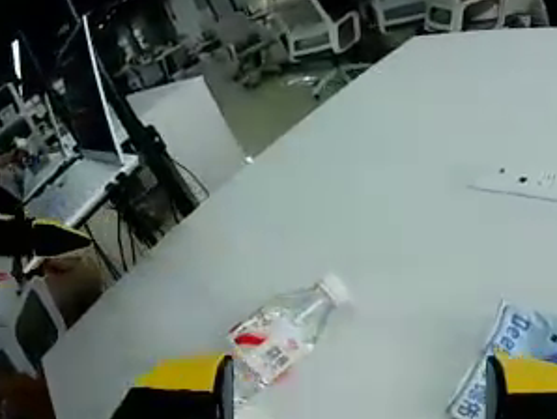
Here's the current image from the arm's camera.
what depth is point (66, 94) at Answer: Roughly 31 in
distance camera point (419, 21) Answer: Roughly 98 in
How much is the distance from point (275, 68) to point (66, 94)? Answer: Roughly 150 in
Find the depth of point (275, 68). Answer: Roughly 170 in
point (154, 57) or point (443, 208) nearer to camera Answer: Point (443, 208)
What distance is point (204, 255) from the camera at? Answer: Roughly 23 in
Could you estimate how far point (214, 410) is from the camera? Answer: Roughly 3 in
